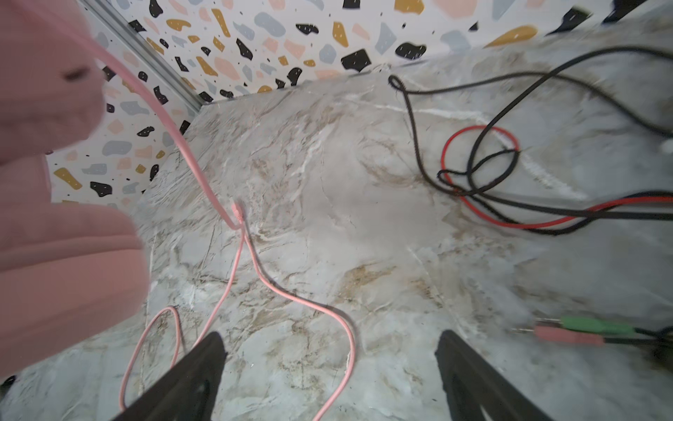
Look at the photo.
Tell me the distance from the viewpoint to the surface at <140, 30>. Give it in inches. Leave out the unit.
22.3
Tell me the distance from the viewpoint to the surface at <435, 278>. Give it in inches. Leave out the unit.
8.6
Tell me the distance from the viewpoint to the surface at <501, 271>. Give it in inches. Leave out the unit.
7.9
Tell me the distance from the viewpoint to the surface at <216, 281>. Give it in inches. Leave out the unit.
13.2
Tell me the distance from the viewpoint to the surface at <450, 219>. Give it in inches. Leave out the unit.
9.4
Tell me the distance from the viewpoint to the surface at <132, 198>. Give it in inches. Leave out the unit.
24.7
